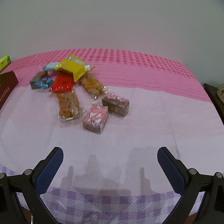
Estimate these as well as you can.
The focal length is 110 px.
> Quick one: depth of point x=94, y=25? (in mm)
379 mm
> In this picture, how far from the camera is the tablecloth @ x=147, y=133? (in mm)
199 mm
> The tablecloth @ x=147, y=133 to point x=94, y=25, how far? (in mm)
478 mm
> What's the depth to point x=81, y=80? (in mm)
264 mm
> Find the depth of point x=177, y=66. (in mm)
426 mm
